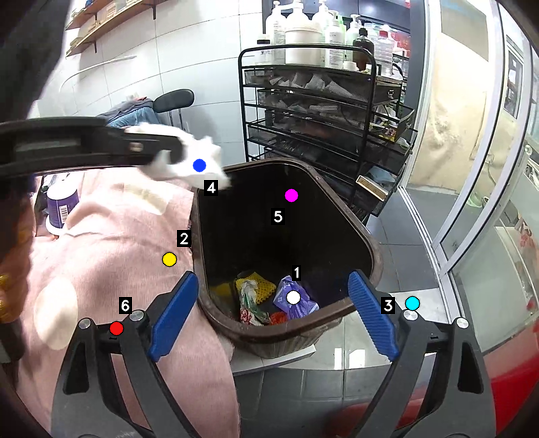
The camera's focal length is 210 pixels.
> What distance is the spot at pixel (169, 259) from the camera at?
18.7 cm
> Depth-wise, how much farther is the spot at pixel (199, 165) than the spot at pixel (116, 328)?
6.1 cm
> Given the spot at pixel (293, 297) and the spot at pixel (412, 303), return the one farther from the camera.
the spot at pixel (412, 303)
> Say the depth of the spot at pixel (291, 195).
41.0 cm
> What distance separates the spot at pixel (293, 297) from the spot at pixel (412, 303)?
71.5 cm
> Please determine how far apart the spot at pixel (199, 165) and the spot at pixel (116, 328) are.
10.1 cm
